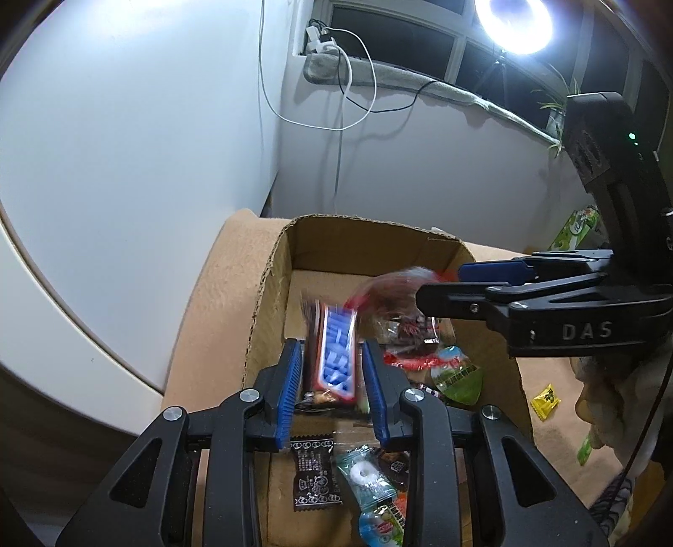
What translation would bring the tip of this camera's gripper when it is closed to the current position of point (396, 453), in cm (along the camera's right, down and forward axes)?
(4.0, 7.4, 0.1)

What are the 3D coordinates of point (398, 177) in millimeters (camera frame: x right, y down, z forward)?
(184, -281, 658)

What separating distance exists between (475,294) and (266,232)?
23.9cm

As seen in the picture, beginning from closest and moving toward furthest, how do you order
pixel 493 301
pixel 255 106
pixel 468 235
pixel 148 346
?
pixel 493 301 → pixel 148 346 → pixel 255 106 → pixel 468 235

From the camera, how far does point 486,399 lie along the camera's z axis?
6.11 inches

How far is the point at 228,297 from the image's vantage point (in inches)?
8.75

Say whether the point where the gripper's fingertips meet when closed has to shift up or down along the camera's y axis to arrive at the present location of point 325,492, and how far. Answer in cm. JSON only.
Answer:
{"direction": "down", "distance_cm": 9.2}

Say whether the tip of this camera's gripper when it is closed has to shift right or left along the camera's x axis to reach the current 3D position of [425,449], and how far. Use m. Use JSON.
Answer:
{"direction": "right", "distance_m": 0.022}

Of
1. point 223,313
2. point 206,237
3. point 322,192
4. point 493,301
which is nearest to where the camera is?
point 493,301

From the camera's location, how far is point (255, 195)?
448mm

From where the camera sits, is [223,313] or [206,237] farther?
[206,237]

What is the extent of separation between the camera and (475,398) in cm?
15.9

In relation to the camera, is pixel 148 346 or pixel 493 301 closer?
pixel 493 301

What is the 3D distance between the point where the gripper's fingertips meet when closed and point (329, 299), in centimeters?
9.7

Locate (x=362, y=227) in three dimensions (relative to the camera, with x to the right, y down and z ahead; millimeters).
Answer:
(26, -45, 217)

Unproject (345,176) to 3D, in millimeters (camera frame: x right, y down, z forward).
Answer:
(35, -280, 664)

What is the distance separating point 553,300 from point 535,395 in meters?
0.209

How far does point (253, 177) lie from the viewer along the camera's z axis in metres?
0.407

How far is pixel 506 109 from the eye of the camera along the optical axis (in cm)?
49.0

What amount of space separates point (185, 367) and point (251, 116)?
0.337m

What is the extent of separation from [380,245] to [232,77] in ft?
0.816

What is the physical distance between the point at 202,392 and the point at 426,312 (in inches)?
6.44

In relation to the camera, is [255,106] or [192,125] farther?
[255,106]

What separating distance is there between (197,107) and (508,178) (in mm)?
819

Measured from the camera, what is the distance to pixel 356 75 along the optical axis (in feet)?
1.472

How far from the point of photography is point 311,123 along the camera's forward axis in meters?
0.550

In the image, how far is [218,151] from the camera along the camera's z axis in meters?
0.233
